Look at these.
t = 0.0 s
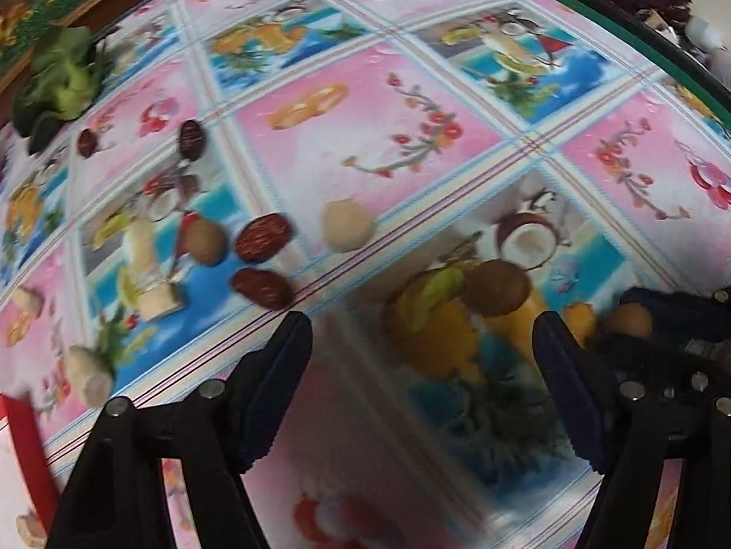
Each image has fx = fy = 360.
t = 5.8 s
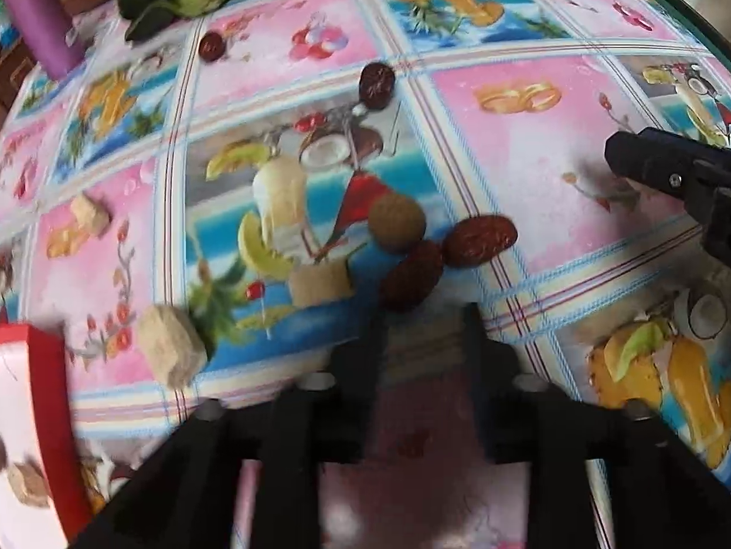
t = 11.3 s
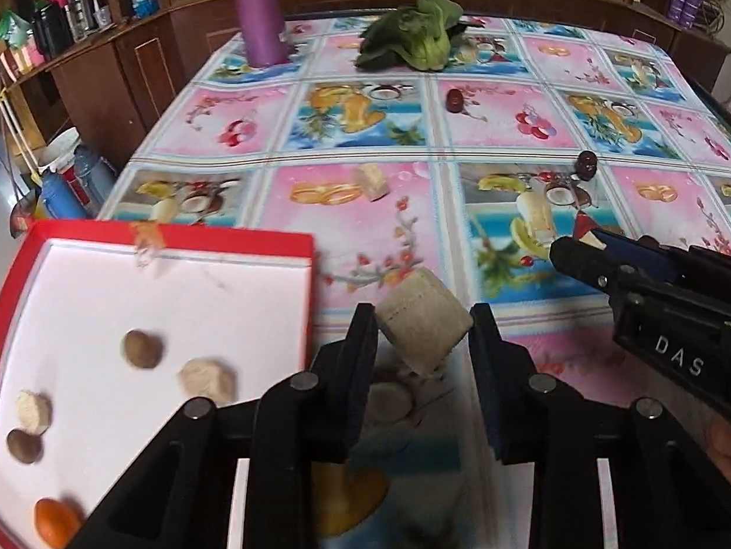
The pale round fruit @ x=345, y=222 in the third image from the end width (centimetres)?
2.5 centimetres

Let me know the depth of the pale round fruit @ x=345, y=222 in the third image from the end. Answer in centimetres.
15.7 centimetres

